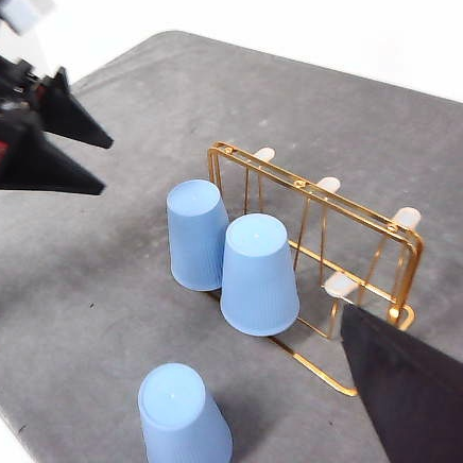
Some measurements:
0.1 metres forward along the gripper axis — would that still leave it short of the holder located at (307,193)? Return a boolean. true
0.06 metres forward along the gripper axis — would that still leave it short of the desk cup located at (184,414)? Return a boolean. true
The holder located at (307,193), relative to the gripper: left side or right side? right
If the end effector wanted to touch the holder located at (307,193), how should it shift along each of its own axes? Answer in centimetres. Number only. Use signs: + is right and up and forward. 12.9, -7.6, 30.8
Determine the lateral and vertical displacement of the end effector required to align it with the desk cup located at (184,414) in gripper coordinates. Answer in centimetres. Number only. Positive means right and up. 1.2, -18.3
